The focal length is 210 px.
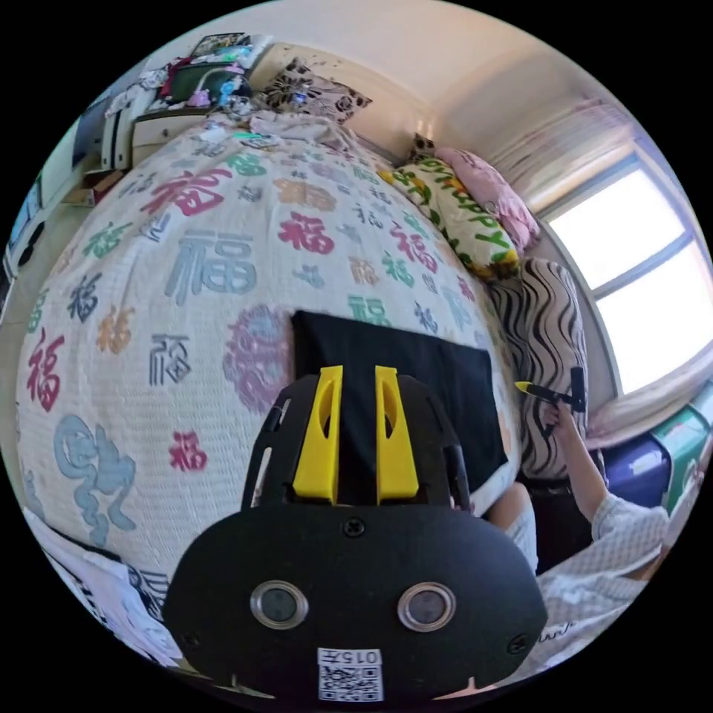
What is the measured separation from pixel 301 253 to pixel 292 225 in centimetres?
11.6

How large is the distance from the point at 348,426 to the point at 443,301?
0.66 meters

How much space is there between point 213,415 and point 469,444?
65.7 centimetres

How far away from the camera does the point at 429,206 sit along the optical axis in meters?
1.16

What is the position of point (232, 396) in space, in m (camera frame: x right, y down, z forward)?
(-0.199, 0.052, 0.292)

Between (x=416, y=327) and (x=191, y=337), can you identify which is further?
(x=416, y=327)

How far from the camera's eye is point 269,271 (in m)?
0.40

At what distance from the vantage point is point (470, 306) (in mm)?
943

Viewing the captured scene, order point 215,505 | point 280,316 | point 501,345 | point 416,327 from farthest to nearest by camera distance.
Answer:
point 501,345, point 416,327, point 280,316, point 215,505

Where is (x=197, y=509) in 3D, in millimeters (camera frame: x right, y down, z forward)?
(-238, 215, 205)

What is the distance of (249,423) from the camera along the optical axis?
29.5cm

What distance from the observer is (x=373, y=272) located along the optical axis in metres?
0.59

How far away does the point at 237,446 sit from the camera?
0.896 ft

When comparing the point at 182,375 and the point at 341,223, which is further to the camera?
the point at 341,223

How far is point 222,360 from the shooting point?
299 mm

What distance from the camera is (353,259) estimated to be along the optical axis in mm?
561

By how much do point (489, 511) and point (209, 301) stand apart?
46.04 inches

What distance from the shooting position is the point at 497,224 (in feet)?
3.49

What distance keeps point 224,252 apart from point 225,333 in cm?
20.3

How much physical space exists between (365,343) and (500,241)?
4.288ft

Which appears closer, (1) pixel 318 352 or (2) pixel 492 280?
(1) pixel 318 352

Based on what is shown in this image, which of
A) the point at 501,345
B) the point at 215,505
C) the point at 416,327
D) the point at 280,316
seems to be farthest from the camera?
the point at 501,345

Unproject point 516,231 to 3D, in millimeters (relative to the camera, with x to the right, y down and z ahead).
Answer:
(1146, -961, 1069)
